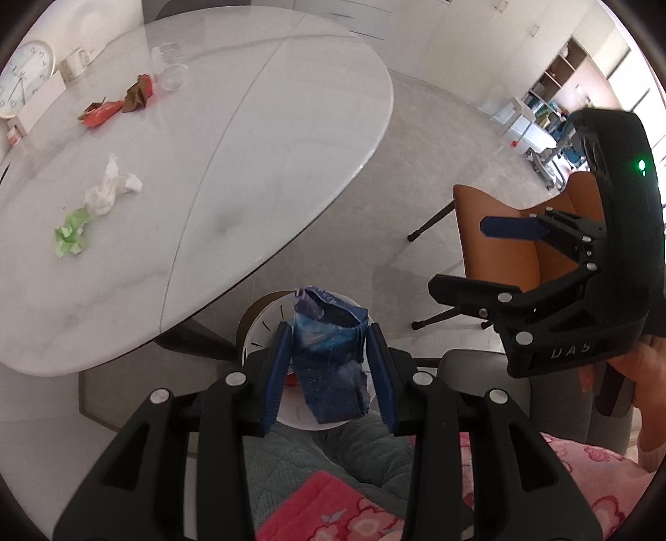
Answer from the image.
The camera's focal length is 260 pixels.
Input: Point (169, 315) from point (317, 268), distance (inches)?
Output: approx. 33.5 inches
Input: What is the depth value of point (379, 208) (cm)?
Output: approx. 120.3 centimeters
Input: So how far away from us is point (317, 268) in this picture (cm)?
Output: approx. 103.9 centimeters
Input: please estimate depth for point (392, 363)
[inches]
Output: approx. 3.5 inches
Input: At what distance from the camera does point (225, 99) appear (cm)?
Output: approx. 29.5 centimeters
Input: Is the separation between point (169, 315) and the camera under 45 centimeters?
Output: yes
